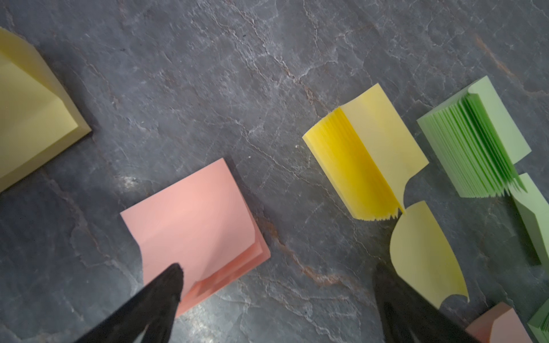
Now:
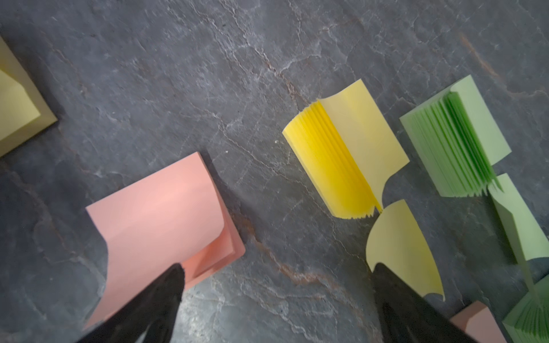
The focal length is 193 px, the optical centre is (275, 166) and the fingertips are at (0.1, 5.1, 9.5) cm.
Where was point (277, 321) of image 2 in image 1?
[302, 322]
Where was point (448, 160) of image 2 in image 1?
[468, 161]
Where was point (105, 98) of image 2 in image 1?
[134, 108]
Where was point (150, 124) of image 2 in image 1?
[177, 132]
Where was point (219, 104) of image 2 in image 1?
[241, 111]
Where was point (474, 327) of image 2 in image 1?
[498, 328]
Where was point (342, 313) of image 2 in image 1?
[366, 314]
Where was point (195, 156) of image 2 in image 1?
[221, 162]
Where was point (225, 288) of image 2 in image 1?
[251, 290]
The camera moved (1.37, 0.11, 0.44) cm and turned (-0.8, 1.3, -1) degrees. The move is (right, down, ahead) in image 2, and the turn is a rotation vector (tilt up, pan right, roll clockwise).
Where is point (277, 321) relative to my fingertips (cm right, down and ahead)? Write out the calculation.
Same point in image 1: (302, 322)
Lens distortion: small
Corrected for the turn = (302, 322) rotated by (0.8, -1.3, 1) degrees = (295, 318)
Parallax in x = 295 - 277 = 18 px
Pixels from centre = 295 - 275 = 20 px
Depth = (focal length · move right - pixels from centre · move ahead) / parallax = (193 · 1.37 - 20 · 0.44) / 18 = (264.41 - 8.8) / 18 = 255.61 / 18 = 14.2 cm
Right of the camera ≈ 0.1 cm
Down from the camera ≈ 10.7 cm
Offset = (right, down, depth) - fingertips = (0.1, 10.7, 14.2) - (0.1, 5.1, 9.5) = (0.0, 5.6, 4.7) cm
Is that point where the fingertips would close? no
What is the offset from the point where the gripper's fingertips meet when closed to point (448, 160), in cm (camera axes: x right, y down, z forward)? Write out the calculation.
Same point in image 1: (468, 161)
Lens distortion: small
Corrected for the turn = (468, 161) rotated by (0.8, -1.3, 1) degrees = (460, 162)
Parallax in x = 460 - 448 = 12 px
Pixels from centre = 460 - 275 = 185 px
Depth = (focal length · move right - pixels from centre · move ahead) / parallax = (193 · 1.37 - 185 · 0.44) / 12 = (264.41 - 81.4) / 12 = 183.01 / 12 = 15.3 cm
Right of the camera = (x - centre x) · depth / focal length = (448 - 275) · 15.3 / 193 = 13.7 cm
Down from the camera = (y - centre y) · depth / focal length = (160 - 166) · 15.3 / 193 = -0.5 cm
Offset = (right, down, depth) - fingertips = (13.7, -0.5, 15.3) - (0.1, 5.1, 9.5) = (13.6, -5.6, 5.8) cm
Is that point where the fingertips would close? no
